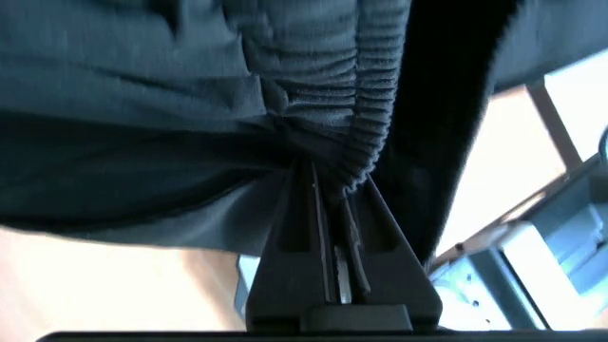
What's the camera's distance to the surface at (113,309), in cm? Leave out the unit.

106.5

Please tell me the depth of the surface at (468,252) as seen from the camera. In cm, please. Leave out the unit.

38.5

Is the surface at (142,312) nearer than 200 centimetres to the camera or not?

Yes

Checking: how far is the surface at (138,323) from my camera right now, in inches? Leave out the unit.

42.1

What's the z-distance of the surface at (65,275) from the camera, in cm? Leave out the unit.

103.9

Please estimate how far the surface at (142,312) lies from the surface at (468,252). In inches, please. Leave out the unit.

43.7

